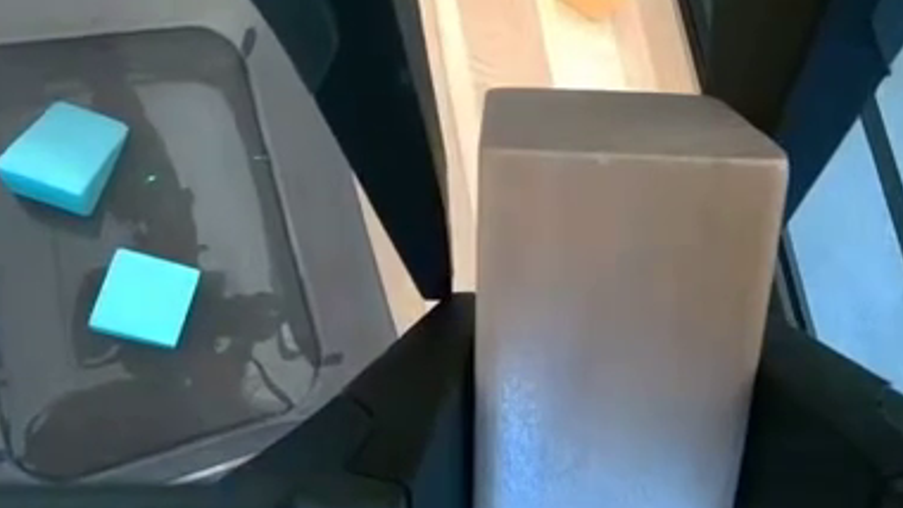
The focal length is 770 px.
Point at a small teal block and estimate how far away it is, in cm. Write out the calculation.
Position in the image: (139, 312)
Edge pixels: (103, 285), (187, 313)
Size in pixels = √((187 − 103)² + (313 − 285)²) = 89 px
Real size ≈ 3.1 cm
Distance = focal length × real size ÷ size in pixels = 770 × 3.1 ÷ 89 = 26.8 cm
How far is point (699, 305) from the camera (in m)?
0.078
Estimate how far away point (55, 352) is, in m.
0.294
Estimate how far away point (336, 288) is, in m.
0.339
